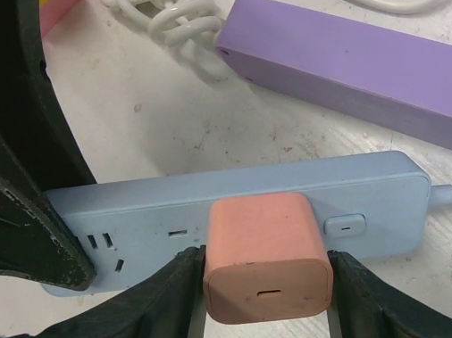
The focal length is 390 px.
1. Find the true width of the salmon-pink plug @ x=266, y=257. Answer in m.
About 0.04 metres.
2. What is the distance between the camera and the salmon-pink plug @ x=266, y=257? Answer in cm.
About 12 centimetres.
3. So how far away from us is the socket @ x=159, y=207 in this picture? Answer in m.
About 0.15 metres.
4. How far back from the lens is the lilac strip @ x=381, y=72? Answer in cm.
About 18 centimetres.
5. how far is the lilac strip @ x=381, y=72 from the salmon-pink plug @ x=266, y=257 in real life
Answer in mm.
About 108 millimetres.
